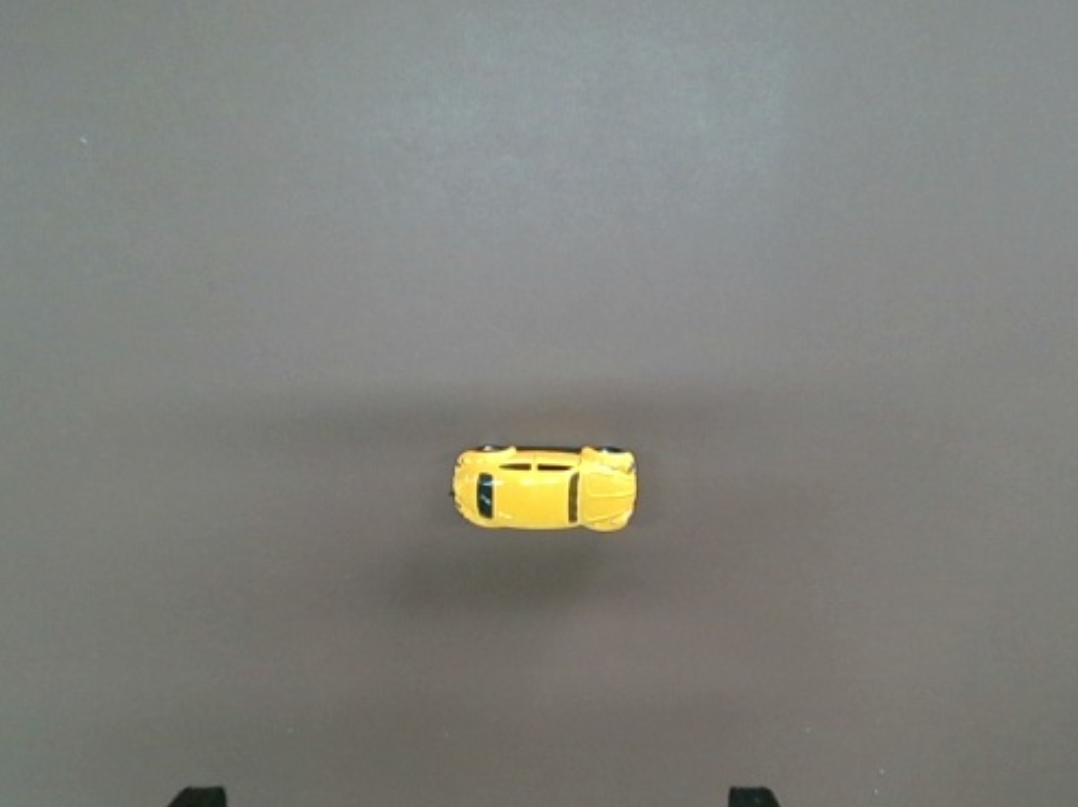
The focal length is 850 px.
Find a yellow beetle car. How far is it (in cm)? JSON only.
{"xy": [510, 486], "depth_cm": 47.1}
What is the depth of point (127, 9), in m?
0.440
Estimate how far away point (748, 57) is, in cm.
44.6
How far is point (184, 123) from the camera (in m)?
0.456
